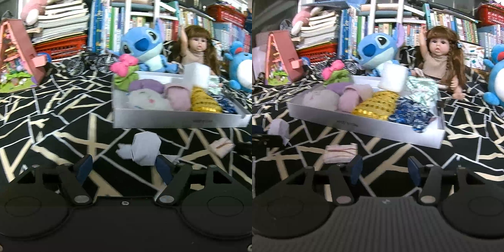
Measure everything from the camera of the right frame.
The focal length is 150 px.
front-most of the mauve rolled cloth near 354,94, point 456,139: Point 456,139
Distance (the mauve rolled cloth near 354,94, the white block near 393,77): 0.083 metres
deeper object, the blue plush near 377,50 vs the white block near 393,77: The blue plush
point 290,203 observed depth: 0.052 metres
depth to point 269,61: 0.466 metres
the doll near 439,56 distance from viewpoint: 0.392 metres
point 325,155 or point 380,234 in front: Point 380,234
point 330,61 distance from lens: 0.537 metres
